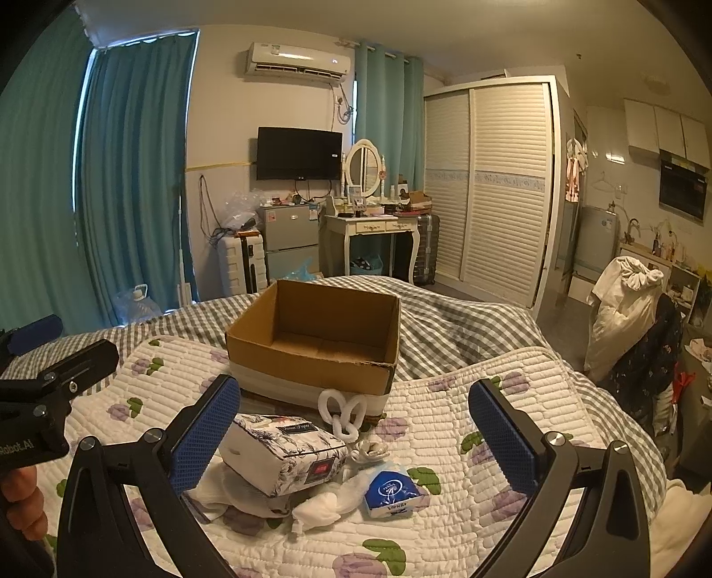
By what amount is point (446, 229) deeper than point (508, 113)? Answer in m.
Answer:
0.96
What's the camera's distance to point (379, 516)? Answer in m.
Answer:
0.20
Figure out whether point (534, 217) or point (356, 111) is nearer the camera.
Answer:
point (534, 217)
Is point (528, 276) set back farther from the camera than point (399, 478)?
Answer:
yes
